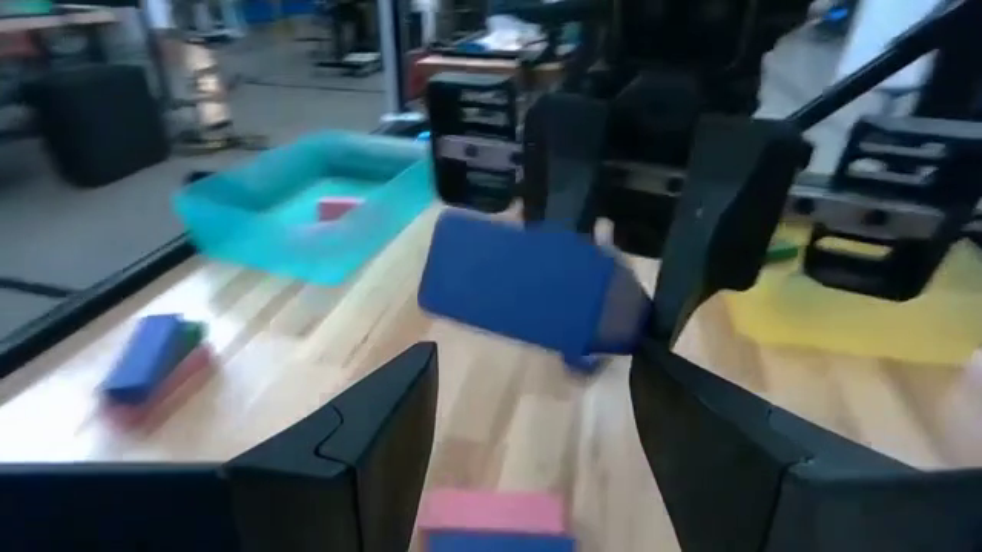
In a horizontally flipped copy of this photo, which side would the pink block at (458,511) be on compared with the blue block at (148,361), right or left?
left
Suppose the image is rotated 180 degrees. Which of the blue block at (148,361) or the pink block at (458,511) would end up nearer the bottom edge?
the blue block
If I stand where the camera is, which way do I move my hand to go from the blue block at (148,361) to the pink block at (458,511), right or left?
right
